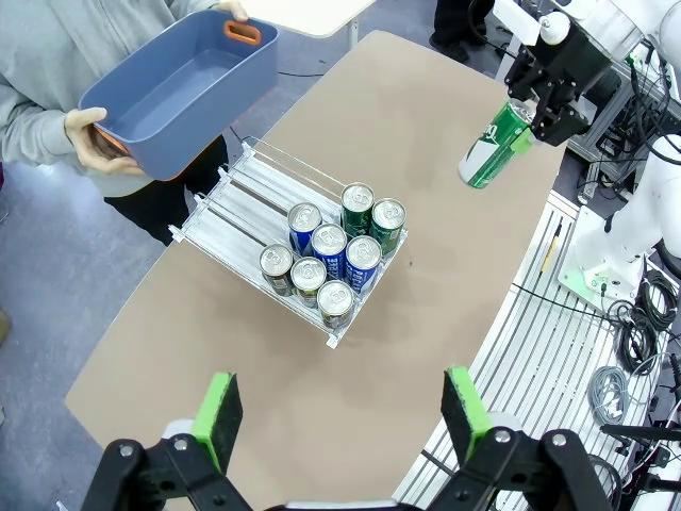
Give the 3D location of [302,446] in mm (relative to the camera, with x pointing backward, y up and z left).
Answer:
(-577, -310, 65)

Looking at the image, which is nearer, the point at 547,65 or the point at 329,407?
the point at 547,65

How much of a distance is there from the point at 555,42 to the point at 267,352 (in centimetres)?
61.1

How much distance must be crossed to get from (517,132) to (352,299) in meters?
0.313

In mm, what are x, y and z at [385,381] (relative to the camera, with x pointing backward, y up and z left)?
(-617, -206, -73)

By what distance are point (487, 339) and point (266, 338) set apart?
1.529 feet

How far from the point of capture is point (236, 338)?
0.640m

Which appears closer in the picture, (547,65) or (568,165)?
(547,65)

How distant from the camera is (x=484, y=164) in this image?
471 millimetres

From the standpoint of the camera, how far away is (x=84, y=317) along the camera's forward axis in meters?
1.522

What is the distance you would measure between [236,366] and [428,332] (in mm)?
336

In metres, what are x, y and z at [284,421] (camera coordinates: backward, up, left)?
(-0.592, -0.269, 0.095)

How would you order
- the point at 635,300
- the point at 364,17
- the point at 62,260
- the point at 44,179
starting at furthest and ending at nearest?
the point at 364,17
the point at 44,179
the point at 62,260
the point at 635,300

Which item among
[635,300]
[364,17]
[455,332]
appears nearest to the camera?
[455,332]

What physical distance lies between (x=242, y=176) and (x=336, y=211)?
0.211m

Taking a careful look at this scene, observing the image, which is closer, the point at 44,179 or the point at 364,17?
the point at 44,179

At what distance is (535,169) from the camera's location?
771mm

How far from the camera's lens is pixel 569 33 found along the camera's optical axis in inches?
11.57

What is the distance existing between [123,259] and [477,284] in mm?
1612

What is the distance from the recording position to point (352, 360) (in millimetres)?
629

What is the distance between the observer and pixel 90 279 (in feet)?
5.226

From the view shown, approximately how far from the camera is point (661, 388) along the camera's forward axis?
2.334 feet

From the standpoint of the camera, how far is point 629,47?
10.69 inches
